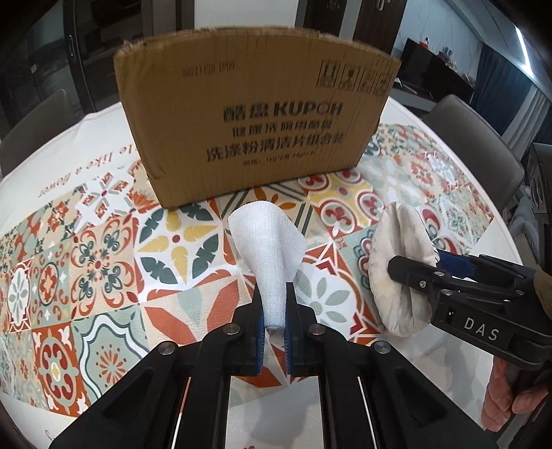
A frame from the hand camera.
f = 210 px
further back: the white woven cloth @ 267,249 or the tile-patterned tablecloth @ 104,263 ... The tile-patterned tablecloth
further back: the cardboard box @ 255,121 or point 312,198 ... Point 312,198
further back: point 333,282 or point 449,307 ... Point 333,282
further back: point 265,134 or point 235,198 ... Point 235,198
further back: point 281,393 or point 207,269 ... Point 207,269
